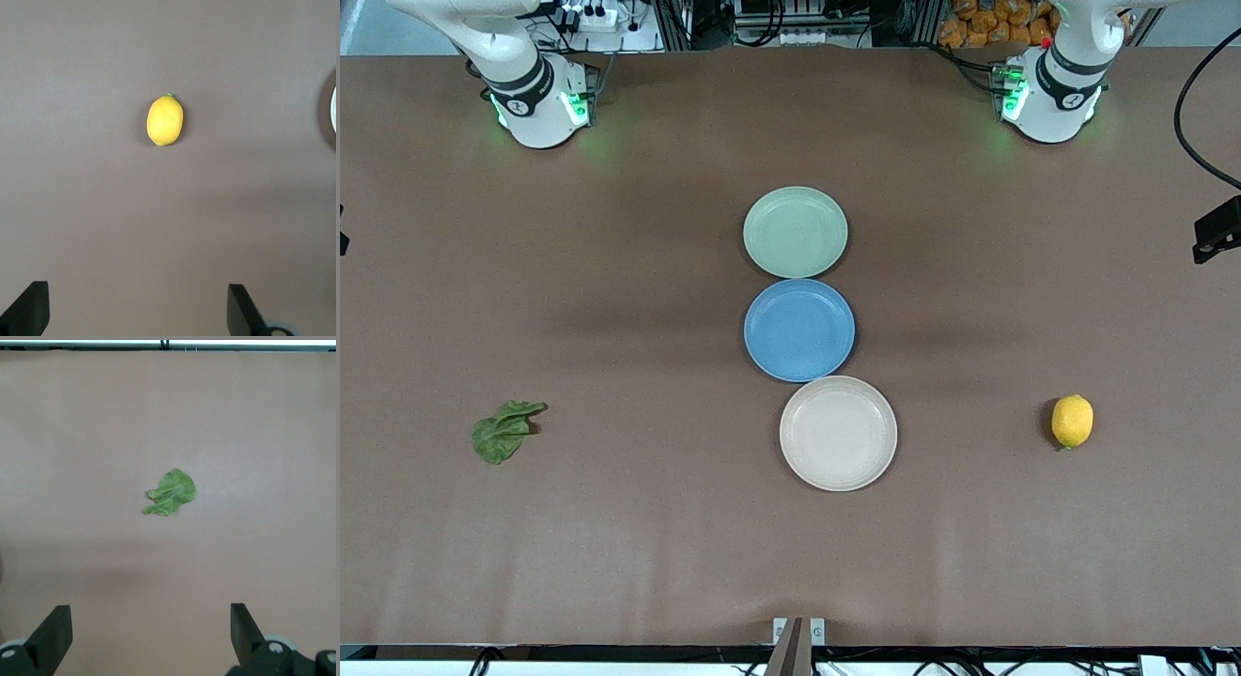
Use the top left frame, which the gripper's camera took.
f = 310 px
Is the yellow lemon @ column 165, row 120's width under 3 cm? no
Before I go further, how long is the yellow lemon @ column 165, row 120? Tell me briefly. around 9.3 cm
